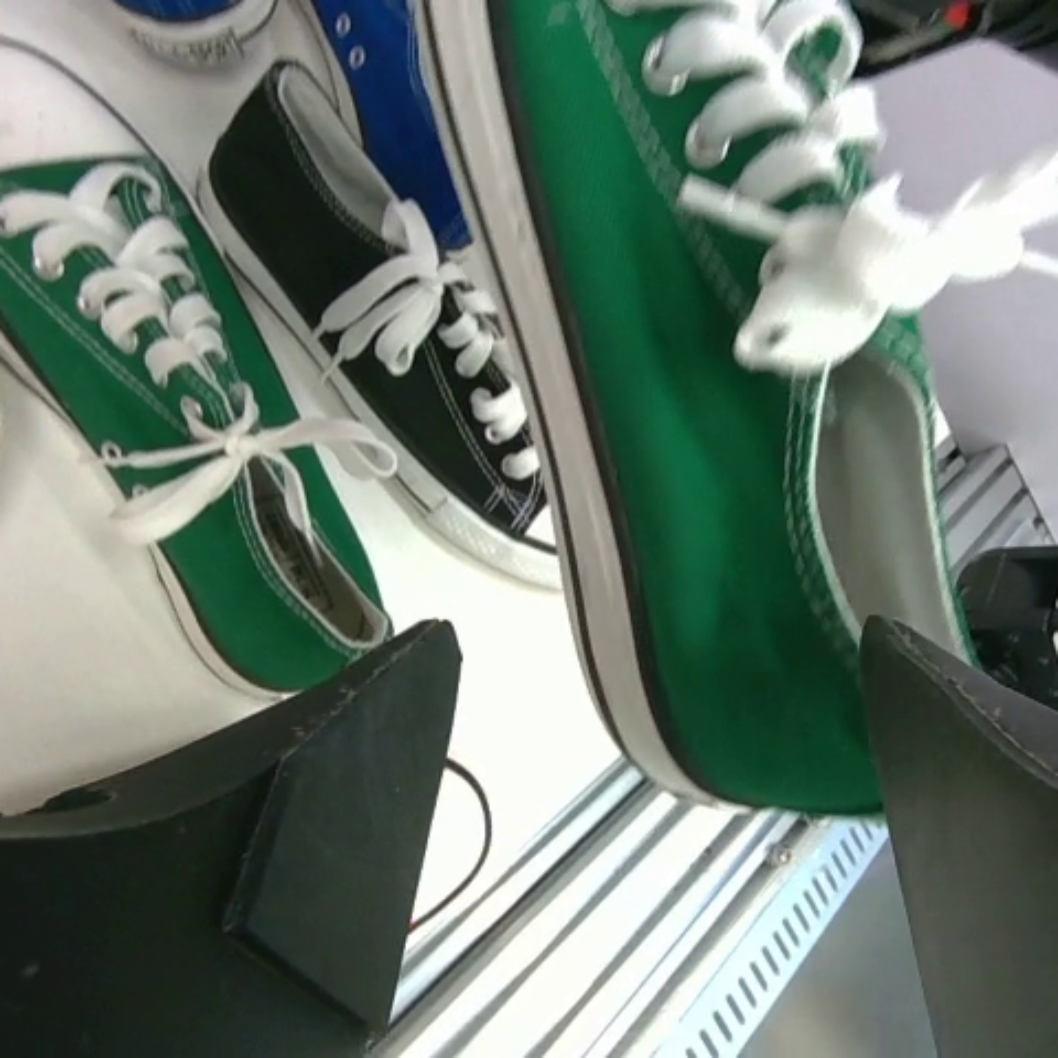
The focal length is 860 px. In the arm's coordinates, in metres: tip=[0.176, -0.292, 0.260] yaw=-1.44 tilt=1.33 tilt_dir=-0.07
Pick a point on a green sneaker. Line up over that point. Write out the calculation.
Green sneaker: at (78, 263)
Where the gripper would land: (622, 652)
Gap right in the picture ≈ -0.102 m
Gap up in the picture ≈ 0.148 m
Picture right, in the arm's axes = (cos(yaw), sin(yaw)) = (cos(-1.44), sin(-1.44)) = (0.130, -0.991)
Picture up, in the arm's axes = (-sin(yaw), cos(yaw)) = (0.991, 0.130)
Move = gap right × picture right + gap up × picture up = -0.102 × (0.130, -0.991) + 0.148 × (0.991, 0.130) = (0.133, 0.120) m
New position = tip + move = (0.176, -0.292) + (0.133, 0.120) = (0.309, -0.172) m
Length of the move = √(0.133² + 0.120²) = 0.179 m
Already lined up (within 0.02 m)? 0.179 ≥ 0.02, so no
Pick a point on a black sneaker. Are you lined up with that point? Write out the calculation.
Black sneaker: at (391, 318)
Where the gripper would land: (622, 652)
Gap right in the picture ≈ 0.001 m
Gap up in the picture ≈ 0.165 m
Picture right, in the arm's axes = (cos(yaw), sin(yaw)) = (cos(-1.44), sin(-1.44)) = (0.130, -0.991)
Picture up, in the arm's axes = (-sin(yaw), cos(yaw)) = (0.991, 0.130)
Move = gap right × picture right + gap up × picture up = 0.001 × (0.130, -0.991) + 0.165 × (0.991, 0.130) = (0.164, 0.020) m
New position = tip + move = (0.176, -0.292) + (0.164, 0.020) = (0.340, -0.272) m
Length of the move = √(0.164² + 0.020²) = 0.165 m
Lined up (within 0.02 m)? 0.165 ≥ 0.02, so no
